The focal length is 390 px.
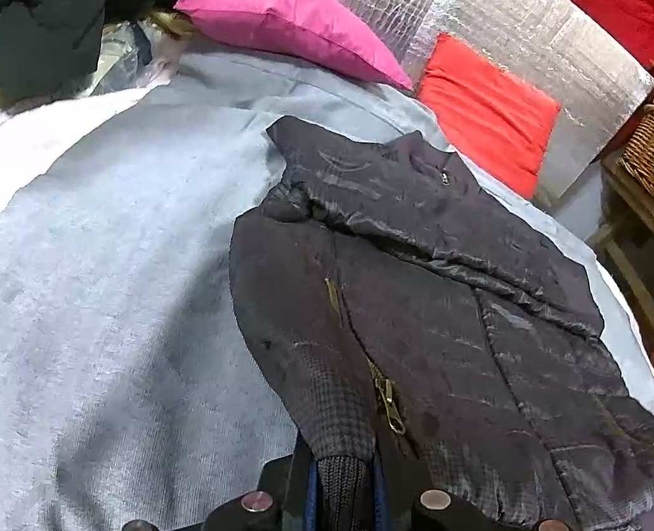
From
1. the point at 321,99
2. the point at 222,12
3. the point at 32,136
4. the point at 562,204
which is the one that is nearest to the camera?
the point at 32,136

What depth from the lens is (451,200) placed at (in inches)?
16.56

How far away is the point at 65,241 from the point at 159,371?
137 millimetres

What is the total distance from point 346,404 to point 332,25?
562 mm

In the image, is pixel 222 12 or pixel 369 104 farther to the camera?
pixel 369 104

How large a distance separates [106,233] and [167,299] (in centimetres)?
8.4

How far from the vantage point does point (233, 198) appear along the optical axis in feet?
1.18

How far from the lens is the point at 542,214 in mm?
823

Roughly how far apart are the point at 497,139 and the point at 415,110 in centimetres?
30.8

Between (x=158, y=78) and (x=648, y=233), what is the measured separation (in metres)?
1.48

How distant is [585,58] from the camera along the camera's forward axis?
82.6 centimetres

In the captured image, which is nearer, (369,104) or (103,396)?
(103,396)

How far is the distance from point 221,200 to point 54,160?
190 millimetres

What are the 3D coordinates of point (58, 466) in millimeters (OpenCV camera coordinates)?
(-146, 99, 150)

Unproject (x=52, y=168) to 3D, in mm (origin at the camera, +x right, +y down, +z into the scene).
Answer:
(-267, -107, 307)

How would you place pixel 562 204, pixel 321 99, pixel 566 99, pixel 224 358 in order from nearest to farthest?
1. pixel 224 358
2. pixel 321 99
3. pixel 566 99
4. pixel 562 204

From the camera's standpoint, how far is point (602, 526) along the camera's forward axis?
0.18m

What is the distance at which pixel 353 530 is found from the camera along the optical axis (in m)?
0.08

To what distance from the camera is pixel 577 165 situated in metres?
1.02

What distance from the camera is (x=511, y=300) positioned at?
37.2 centimetres

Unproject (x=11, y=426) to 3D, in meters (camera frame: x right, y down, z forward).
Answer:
(-0.181, 0.081, 0.152)

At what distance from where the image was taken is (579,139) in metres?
0.97

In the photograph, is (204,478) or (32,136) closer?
(204,478)
